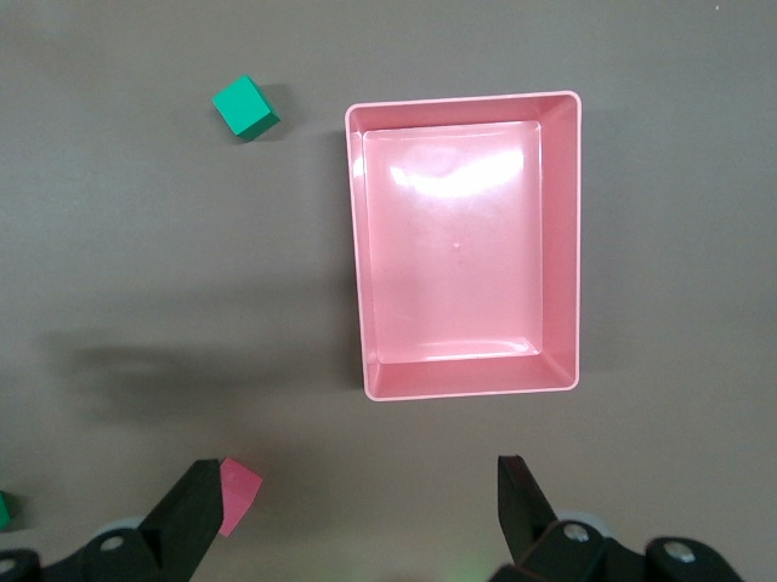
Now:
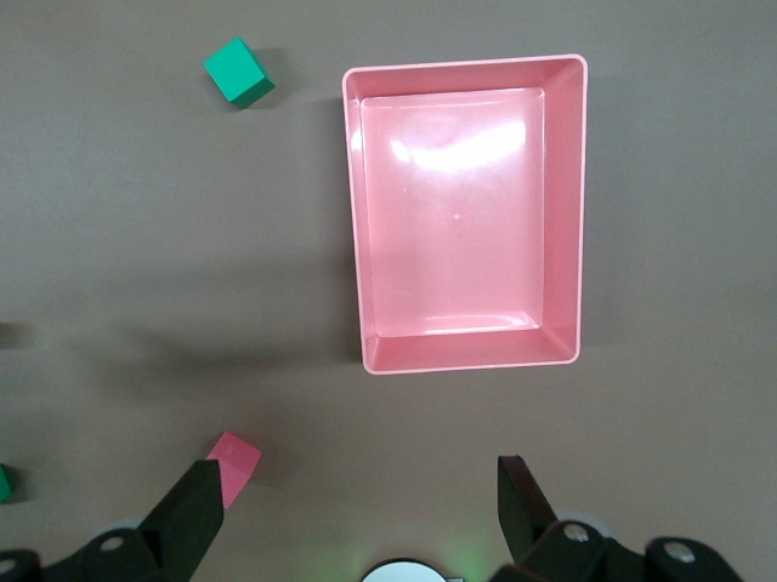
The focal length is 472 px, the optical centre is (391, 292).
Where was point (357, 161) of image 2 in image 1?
[359, 191]
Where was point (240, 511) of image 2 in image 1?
[242, 539]
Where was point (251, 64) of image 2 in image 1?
[258, 100]
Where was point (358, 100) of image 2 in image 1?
[360, 132]
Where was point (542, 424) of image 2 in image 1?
[543, 450]
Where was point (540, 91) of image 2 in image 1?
[537, 124]
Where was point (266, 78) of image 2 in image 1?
[272, 112]
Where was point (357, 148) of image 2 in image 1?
[359, 178]
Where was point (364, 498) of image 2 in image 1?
[366, 526]
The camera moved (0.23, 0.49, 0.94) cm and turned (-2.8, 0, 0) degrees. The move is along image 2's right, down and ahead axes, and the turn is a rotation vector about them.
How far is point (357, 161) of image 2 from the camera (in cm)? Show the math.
Same point in image 1: (359, 191)
Lens distortion: small
Without the rotation = (359, 191) rotated by (2.8, 0, 0) degrees = (359, 167)
Disparity in y = 167 - 161 = 6 px, too small to triangulate
Estimated depth ≈ 52.3 cm
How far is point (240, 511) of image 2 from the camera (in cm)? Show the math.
Same point in image 1: (242, 539)
Lens distortion: small
Without the rotation = (242, 539) rotated by (2.8, 0, 0) degrees = (246, 510)
Disparity in x = 246 - 240 = 6 px, too small to triangulate
Estimated depth ≈ 68.3 cm
